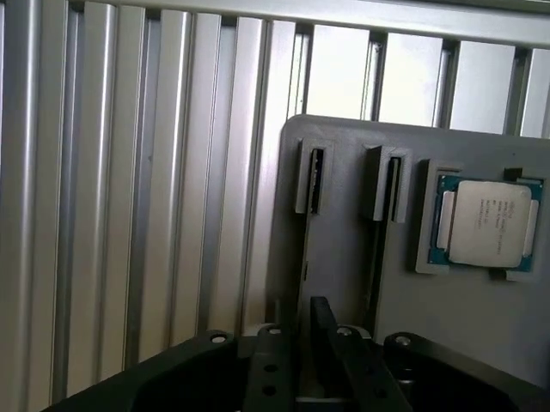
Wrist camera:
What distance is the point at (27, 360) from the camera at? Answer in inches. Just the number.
7.4

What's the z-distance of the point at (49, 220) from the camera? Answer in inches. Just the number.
7.2

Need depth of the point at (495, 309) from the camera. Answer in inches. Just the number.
7.2

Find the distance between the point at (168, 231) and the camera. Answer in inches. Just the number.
7.2

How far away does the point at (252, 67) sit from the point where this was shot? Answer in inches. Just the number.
7.0

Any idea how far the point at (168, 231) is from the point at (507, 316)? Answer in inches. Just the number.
7.5

